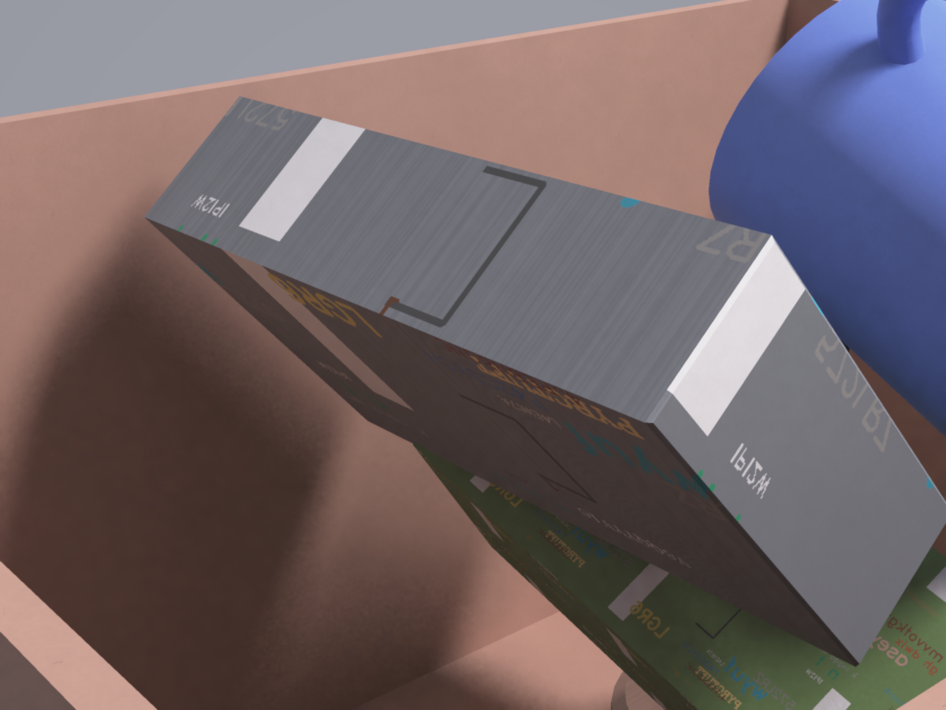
Q1. Can you see whether the spot at pixel (635,686) or the box at (574,358) is farther from the camera?
A1. the spot at pixel (635,686)

Q2. Estimate how far from the lens the spot at pixel (227,415) is.
A2. approx. 0.438 m

Q3. What's the straight distance from the box at (574,358) over to the spot at pixel (185,340)?
A3. approx. 0.187 m

Q4. Along the viewing direction, how far away is the spot at pixel (55,196)?
A4. approx. 0.383 m

Q5. the spot at pixel (709,466) or the spot at pixel (185,340) nearer to camera
A5. the spot at pixel (709,466)

Q6. Report the point-to-point distance between the spot at pixel (55,196) and the spot at pixel (227,415).
A6. approx. 0.087 m

